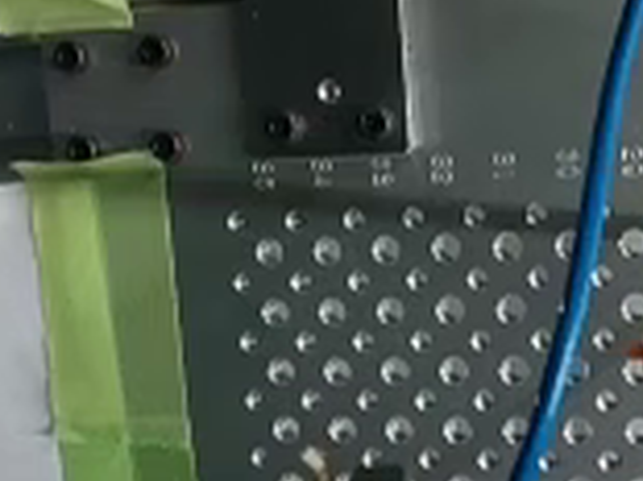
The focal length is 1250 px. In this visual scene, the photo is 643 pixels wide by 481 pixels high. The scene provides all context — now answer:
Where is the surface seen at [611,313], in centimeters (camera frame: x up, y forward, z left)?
(-2.2, 37.9, -8.9)

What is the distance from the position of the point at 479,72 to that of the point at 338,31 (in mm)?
45

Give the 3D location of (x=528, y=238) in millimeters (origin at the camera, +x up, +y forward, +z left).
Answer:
(1, 387, -64)

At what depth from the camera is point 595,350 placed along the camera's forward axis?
383mm

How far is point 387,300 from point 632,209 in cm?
8.5

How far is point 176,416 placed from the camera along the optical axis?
1.438 feet

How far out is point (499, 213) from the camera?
0.39 m

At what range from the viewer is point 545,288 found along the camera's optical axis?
1.267ft

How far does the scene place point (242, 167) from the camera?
0.42 meters

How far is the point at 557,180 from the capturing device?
1.250 ft

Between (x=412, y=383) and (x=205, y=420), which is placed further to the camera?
(x=205, y=420)

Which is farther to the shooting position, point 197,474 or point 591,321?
point 197,474

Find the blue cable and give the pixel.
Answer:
(586, 209)

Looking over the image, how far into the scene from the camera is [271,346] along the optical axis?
1.385ft

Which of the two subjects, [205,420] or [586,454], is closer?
[586,454]

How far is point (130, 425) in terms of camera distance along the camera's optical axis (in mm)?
445

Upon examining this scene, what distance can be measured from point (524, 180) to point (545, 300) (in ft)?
0.12

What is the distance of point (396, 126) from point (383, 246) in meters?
0.04
